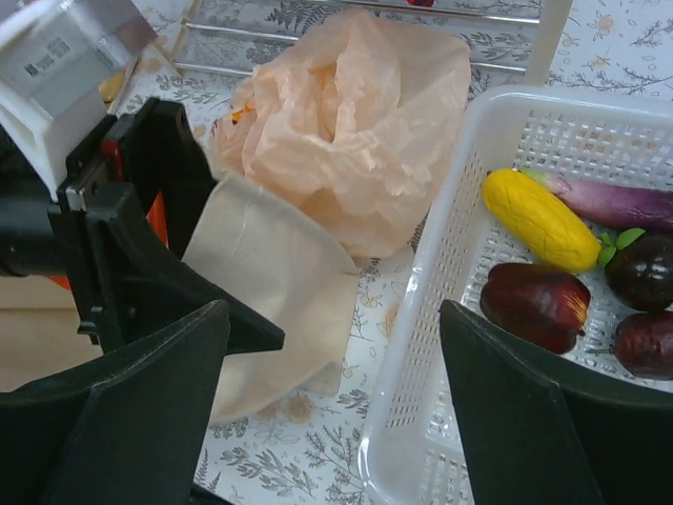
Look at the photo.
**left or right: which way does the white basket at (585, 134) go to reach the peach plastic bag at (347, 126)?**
left

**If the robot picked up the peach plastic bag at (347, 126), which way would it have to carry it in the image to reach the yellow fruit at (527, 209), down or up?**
down

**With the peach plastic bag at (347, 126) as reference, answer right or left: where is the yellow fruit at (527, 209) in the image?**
right

